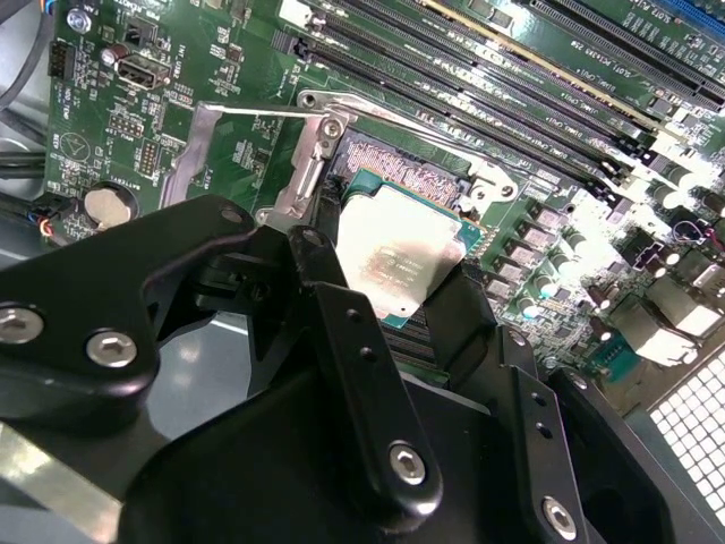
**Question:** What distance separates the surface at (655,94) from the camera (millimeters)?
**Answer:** 176

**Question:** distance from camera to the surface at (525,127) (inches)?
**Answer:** 7.2

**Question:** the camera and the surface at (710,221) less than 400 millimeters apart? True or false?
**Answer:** true

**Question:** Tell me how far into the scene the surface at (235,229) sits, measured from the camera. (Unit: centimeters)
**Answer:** 10.3

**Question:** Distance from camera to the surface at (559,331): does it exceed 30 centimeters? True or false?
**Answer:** false

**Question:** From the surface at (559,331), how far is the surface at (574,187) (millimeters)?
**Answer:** 84

